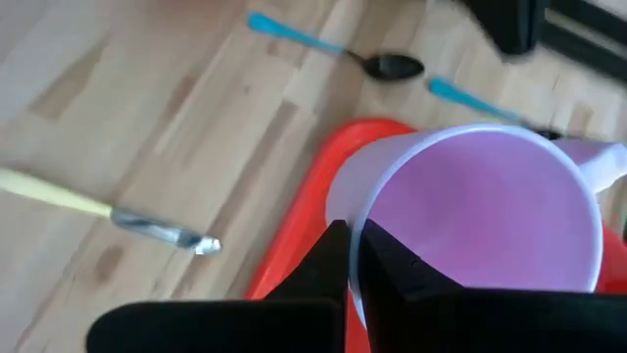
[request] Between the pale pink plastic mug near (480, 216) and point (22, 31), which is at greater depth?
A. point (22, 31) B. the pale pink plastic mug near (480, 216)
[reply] A
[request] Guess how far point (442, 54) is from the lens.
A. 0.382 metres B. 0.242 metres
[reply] A
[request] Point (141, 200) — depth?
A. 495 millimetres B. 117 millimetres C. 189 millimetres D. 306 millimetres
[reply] D
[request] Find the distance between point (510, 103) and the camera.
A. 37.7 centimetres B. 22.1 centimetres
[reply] A
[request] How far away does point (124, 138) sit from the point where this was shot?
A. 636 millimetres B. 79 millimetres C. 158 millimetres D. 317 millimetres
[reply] D
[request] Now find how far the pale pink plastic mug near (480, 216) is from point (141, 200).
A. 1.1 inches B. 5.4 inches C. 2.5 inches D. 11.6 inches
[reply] D
